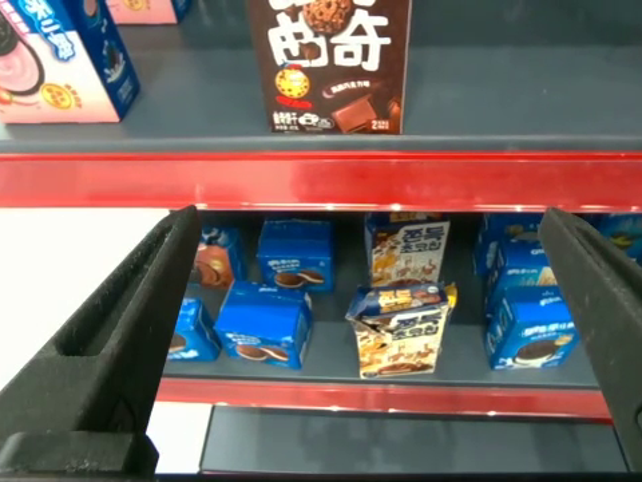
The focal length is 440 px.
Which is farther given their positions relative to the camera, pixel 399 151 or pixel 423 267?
pixel 423 267

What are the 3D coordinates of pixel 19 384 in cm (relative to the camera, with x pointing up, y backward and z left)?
(-2.4, -7.4, 5.0)

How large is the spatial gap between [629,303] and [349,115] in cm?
18.7

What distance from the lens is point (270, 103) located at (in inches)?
9.81

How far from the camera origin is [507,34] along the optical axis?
0.354m

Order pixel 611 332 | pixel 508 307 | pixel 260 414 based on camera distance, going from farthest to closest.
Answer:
pixel 260 414 > pixel 508 307 > pixel 611 332

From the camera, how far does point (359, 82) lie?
0.764ft

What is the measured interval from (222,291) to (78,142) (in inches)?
15.97

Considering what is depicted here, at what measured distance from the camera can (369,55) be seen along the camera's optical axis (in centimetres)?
22.2

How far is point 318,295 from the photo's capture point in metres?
0.640

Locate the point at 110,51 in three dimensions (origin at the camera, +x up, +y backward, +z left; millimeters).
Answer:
(117, -274, 130)

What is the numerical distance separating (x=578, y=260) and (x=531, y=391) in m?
0.527

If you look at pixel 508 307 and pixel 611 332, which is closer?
pixel 611 332

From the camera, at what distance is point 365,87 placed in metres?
0.235

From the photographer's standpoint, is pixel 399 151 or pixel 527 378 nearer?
pixel 399 151

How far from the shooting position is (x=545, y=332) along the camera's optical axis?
0.502 meters

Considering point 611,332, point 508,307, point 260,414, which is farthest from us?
point 260,414

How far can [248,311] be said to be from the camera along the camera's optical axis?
0.548 metres

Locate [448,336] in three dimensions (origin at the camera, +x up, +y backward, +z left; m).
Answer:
(-0.132, -0.597, -0.177)

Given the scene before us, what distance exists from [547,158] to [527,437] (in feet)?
2.477

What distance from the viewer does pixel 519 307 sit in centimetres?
50.2

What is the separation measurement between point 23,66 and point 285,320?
1.193 feet

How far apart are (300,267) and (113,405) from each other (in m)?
0.539
